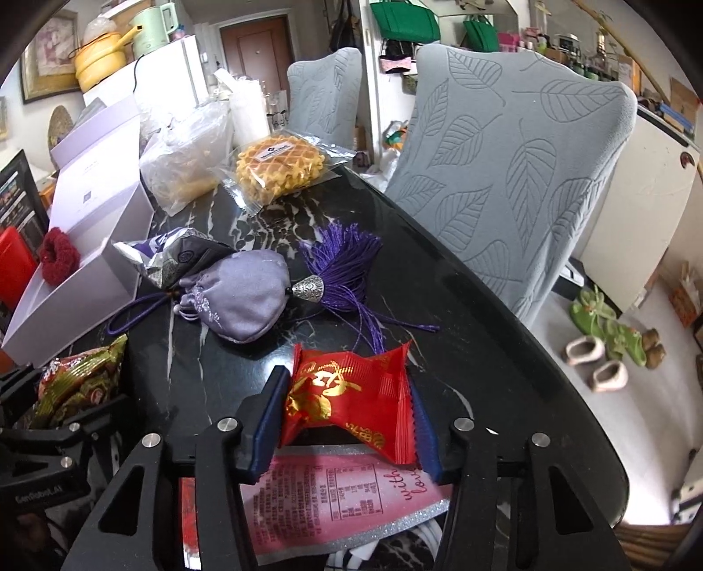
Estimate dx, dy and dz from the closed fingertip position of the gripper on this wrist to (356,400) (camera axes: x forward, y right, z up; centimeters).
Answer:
(-3.5, 0.3, 0.0)

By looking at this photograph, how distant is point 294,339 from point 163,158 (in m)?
0.30

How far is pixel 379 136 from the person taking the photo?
1.78 m

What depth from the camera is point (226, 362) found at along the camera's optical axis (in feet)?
0.48

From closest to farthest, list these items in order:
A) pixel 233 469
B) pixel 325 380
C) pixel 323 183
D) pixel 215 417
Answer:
pixel 233 469, pixel 325 380, pixel 215 417, pixel 323 183

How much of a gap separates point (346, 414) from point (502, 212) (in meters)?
0.38

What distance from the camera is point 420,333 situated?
14.9 cm

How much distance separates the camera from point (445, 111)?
390 mm

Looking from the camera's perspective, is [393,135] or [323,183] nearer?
[323,183]

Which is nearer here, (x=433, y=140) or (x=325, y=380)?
(x=325, y=380)

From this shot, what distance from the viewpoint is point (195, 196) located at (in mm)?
318

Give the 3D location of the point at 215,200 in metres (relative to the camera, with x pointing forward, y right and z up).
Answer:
(0.309, -0.172, 0.131)

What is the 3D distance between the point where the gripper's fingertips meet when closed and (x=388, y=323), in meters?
0.04

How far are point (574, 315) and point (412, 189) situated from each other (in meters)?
1.06

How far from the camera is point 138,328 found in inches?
6.83

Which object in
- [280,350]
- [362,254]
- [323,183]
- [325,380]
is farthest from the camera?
[323,183]

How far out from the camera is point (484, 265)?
0.38 meters

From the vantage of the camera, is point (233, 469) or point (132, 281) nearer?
point (233, 469)

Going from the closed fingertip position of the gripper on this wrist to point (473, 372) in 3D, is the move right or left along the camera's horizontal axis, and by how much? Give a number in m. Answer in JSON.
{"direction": "right", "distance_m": 0.066}

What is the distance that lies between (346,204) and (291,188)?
0.183 ft

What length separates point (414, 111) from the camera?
45.2 cm

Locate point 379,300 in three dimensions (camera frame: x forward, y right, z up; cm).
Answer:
(16.8, 2.1, 0.0)

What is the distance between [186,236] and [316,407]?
5.51 inches

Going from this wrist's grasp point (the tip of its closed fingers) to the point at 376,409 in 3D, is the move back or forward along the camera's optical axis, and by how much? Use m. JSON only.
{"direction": "back", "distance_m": 0.033}

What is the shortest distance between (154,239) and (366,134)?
85.34 inches

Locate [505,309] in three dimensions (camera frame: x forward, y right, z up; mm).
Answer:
(154, 104, -6)

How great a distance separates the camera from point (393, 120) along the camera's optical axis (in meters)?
1.72
